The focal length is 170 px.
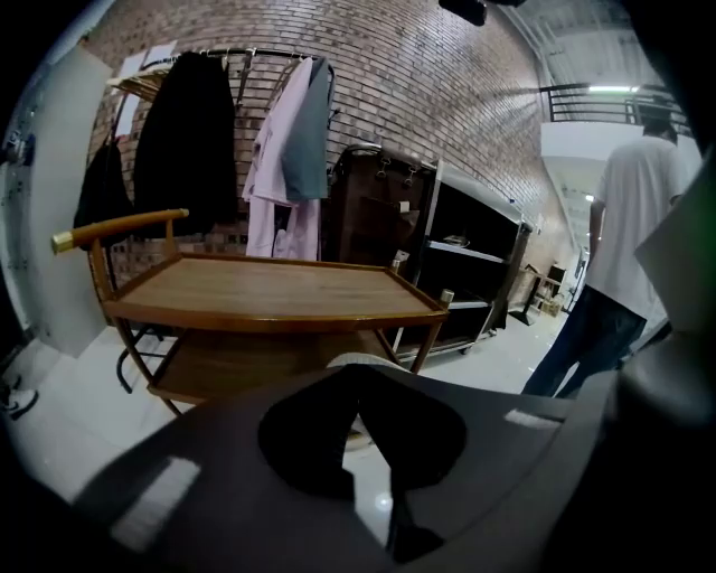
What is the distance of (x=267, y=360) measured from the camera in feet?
1.340

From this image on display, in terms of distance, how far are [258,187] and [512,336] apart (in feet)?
9.506

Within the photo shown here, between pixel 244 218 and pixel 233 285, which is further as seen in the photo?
pixel 244 218

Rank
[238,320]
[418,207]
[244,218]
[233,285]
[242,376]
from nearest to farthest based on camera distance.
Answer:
[238,320] < [233,285] < [242,376] < [418,207] < [244,218]

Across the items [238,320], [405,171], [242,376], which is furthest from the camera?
[405,171]

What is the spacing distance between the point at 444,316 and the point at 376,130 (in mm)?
1058

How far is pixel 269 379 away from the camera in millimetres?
356

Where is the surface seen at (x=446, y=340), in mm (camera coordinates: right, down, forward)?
(668, 428, 1152)

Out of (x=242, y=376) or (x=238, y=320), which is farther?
(x=242, y=376)

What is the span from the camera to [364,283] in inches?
16.45

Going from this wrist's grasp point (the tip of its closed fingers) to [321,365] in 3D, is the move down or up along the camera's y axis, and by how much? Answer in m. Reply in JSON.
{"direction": "down", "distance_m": 0.172}

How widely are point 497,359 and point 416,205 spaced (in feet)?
5.700

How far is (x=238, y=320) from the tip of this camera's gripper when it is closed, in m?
0.178

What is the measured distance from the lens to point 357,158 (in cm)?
49.3

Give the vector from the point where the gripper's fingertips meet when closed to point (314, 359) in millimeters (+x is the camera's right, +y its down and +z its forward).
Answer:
(-131, 164, 342)

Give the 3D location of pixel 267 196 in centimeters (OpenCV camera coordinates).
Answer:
(-23.4, -22.8, 38.2)

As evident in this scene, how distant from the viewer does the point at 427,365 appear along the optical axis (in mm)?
1184

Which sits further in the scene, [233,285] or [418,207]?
[418,207]

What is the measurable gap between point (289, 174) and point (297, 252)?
9.85 inches

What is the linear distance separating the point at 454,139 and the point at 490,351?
6.460ft

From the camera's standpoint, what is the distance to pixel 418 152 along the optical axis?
90.3cm

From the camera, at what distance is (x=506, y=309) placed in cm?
166.4

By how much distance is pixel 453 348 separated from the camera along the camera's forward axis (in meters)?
1.144

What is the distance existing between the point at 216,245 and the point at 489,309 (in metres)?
1.851

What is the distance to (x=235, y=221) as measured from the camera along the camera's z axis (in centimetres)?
72.1

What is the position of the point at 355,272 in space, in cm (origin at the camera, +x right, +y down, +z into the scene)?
(-0.8, -3.4, 49.2)

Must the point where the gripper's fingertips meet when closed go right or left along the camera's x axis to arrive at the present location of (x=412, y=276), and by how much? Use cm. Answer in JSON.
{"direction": "right", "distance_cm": 21.1}
